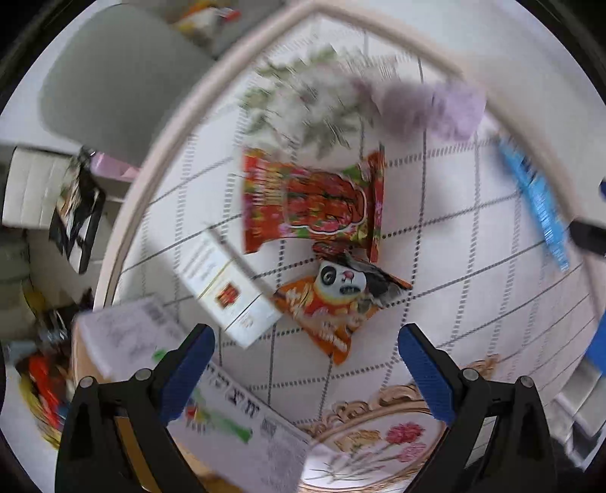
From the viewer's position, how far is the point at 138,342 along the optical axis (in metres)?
0.171

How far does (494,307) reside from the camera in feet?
0.546

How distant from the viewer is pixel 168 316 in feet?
0.733

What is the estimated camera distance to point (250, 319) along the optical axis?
0.206m

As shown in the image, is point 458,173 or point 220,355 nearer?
point 458,173

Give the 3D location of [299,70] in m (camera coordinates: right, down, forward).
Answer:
(-0.006, -0.190, 0.178)

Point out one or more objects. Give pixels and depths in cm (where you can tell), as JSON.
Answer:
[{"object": "printed sheet", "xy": [242, 413]}, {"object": "grid-patterned tablecloth", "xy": [455, 235], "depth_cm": 17.0}, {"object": "panda packet", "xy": [337, 303]}, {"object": "white box", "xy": [231, 292], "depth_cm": 20.6}, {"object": "blurred lilac cloth", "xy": [436, 106], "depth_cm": 16.0}]

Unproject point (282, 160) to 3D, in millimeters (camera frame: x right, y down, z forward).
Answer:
(-20, -85, 189)

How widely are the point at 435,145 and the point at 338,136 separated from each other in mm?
88

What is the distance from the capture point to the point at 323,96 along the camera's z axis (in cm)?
17.8

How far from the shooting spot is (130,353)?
0.507 ft

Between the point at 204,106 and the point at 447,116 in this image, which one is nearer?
the point at 447,116

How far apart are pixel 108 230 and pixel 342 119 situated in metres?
1.653

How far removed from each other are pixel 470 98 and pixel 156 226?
1.199 feet

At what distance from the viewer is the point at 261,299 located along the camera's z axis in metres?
0.202

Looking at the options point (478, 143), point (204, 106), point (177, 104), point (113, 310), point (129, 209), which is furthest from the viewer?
point (177, 104)

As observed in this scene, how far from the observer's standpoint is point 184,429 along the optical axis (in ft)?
0.447

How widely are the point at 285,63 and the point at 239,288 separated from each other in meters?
0.236
